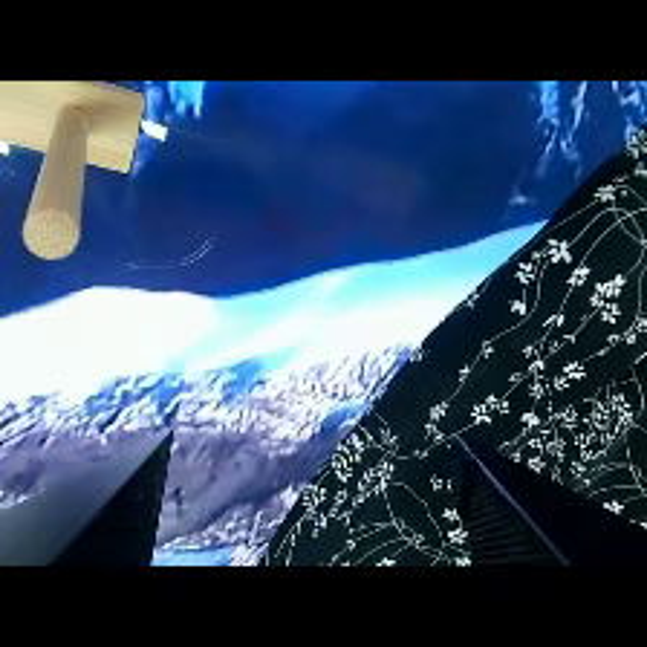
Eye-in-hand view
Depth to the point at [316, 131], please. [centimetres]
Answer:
22.2
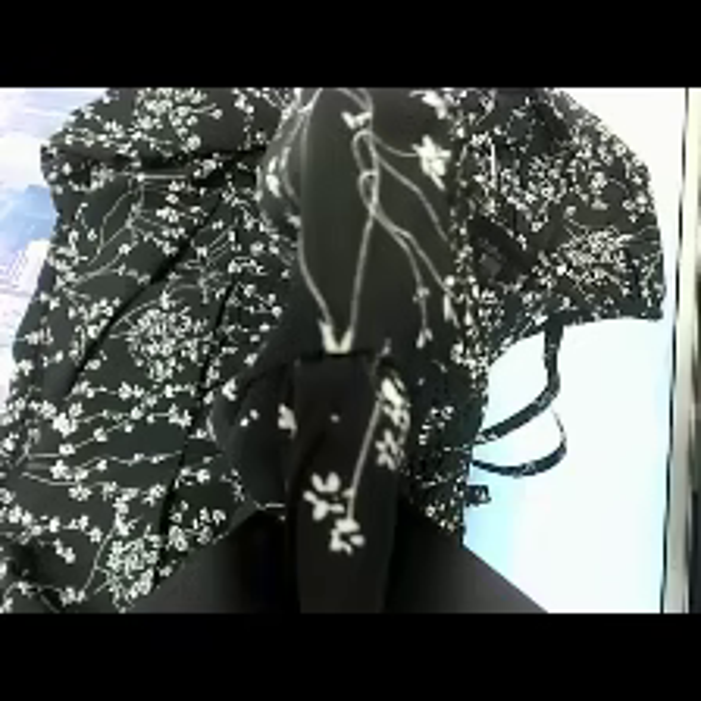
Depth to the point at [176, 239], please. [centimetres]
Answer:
45.3
